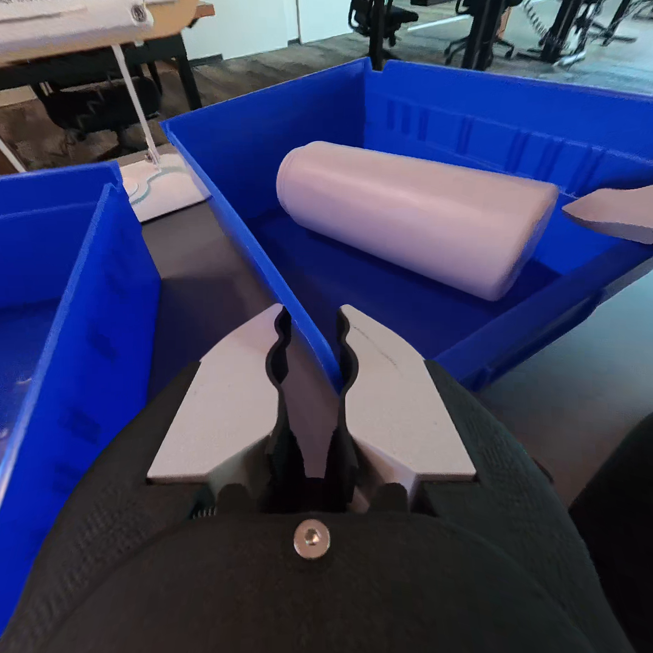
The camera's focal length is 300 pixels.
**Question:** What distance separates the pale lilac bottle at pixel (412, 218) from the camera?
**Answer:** 19.8cm.

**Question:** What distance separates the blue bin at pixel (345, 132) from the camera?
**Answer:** 32.9cm.

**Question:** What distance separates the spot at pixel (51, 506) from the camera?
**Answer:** 9.9cm.

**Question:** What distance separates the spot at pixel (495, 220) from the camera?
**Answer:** 17.2cm.

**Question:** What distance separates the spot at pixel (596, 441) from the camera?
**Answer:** 19.3cm.

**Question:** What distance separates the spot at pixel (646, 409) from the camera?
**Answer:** 20.6cm.

